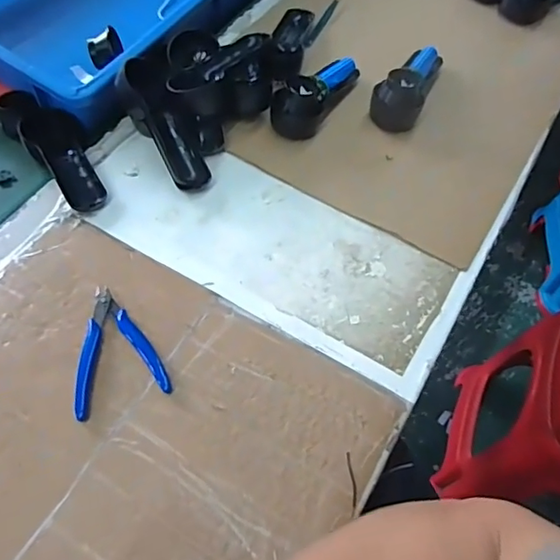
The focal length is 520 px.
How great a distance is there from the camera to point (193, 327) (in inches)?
18.97

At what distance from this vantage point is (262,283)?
0.51m

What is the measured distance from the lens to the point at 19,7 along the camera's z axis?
0.69 m

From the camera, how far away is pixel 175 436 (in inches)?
16.77

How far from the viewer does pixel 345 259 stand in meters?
0.53

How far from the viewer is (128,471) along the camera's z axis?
0.41 metres

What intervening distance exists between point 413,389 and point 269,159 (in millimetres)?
305

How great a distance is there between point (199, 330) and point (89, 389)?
10.7 cm

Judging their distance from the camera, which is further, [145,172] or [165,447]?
[145,172]

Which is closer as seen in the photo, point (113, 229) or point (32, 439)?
point (32, 439)

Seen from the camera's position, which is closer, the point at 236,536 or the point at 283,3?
the point at 236,536

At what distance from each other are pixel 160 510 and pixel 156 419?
71 mm

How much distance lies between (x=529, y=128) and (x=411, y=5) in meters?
0.28

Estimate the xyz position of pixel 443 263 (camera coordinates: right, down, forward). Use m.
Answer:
(0.167, -0.017, 0.528)

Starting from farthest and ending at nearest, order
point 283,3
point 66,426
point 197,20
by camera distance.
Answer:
1. point 283,3
2. point 197,20
3. point 66,426

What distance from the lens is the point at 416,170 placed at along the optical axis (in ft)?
1.96

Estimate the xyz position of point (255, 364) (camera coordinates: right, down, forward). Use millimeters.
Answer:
(-22, 75, 462)

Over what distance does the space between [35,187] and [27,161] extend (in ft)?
0.12

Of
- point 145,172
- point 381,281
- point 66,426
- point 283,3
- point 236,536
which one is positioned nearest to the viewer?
point 236,536

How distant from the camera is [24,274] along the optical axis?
19.89 inches

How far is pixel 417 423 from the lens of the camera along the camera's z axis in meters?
1.18

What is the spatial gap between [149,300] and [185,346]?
0.06m

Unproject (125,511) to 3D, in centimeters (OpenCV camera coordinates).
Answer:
(-11.9, 17.8, 39.7)
